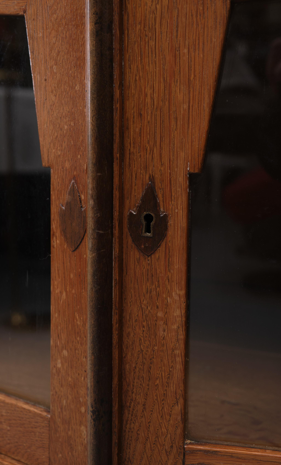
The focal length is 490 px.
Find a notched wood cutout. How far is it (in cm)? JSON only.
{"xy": [148, 222], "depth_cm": 43.4}
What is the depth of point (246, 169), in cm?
41.8
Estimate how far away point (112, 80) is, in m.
0.424
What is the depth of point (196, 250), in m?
0.430
